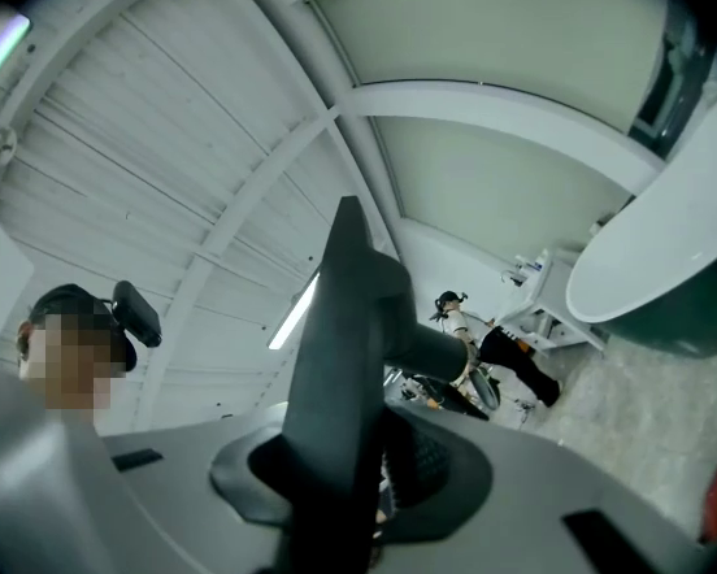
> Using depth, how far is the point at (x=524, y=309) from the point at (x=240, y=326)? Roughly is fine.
Straight line: 9 feet.
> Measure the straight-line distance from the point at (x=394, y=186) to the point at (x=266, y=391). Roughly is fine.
It comes to 12 feet.
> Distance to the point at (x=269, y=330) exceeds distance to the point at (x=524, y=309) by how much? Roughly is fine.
Approximately 3 feet.
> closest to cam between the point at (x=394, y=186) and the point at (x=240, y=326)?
The point at (x=240, y=326) is nearer the lens.
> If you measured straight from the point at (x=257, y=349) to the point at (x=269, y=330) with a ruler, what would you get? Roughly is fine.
It's about 1 foot.
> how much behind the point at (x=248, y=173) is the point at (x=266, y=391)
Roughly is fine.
I'd say 5 feet.
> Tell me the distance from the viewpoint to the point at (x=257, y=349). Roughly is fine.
It's about 8 feet away.
